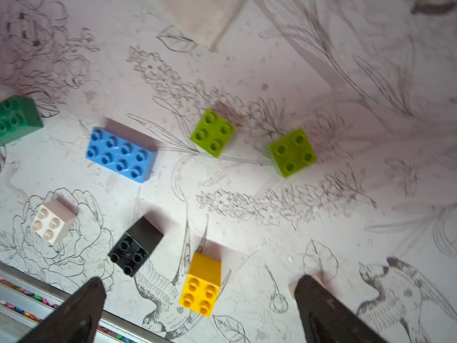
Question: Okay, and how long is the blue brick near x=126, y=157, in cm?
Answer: about 6.6 cm

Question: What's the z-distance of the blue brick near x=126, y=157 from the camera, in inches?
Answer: about 7.7 in

